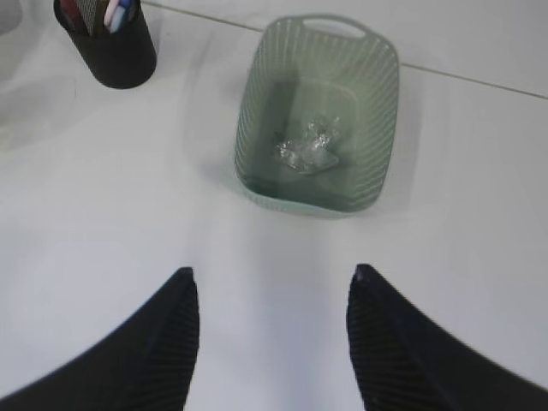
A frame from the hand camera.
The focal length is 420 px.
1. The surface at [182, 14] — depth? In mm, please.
546 millimetres
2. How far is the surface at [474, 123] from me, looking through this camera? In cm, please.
53.1 centimetres
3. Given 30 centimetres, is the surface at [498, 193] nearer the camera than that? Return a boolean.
False
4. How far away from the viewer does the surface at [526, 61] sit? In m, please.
0.563 metres
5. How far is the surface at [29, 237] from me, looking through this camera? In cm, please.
45.5 centimetres
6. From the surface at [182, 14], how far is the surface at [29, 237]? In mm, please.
327 millimetres
